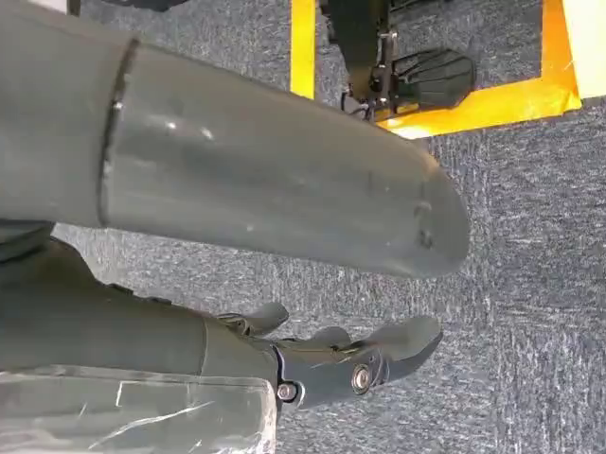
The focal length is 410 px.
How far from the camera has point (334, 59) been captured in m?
0.806

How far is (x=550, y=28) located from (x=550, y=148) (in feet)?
0.576

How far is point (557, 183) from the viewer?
0.548m

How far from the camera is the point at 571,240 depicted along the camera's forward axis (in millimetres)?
535

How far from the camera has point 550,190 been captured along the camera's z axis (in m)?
0.553

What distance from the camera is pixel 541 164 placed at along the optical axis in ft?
1.843

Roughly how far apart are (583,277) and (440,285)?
199 millimetres

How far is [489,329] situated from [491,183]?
0.222 meters

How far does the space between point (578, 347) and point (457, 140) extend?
1.131 feet

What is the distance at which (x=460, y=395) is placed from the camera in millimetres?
618

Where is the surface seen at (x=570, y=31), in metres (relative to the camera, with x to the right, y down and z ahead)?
(0.261, -0.191, 0.380)

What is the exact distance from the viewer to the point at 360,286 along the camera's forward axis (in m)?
0.732

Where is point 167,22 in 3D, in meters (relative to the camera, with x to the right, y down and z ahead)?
(-0.359, -0.546, 1.113)

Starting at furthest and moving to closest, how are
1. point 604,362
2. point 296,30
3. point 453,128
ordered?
point 296,30 → point 453,128 → point 604,362

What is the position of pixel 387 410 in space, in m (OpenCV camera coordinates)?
(0.146, 0.316, 0.688)

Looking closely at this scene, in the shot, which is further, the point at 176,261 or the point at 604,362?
the point at 176,261

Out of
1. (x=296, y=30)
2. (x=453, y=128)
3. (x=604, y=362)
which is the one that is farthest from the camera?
(x=296, y=30)

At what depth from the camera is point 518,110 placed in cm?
58.4

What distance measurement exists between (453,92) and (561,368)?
1.433 ft

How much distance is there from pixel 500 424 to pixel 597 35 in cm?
52.2

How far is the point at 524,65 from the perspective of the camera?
1.924ft

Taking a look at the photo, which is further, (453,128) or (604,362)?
(453,128)
